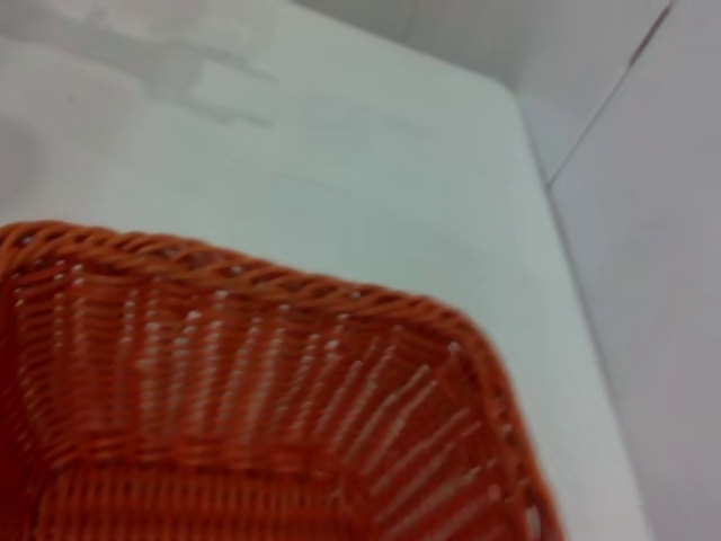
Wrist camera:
Query: Is the point at (448, 34) less than 40 cm from the camera?
Result: No
Query: Along the viewing direction, how far away is the point at (456, 21) in cm? Round it.
Result: 64 cm
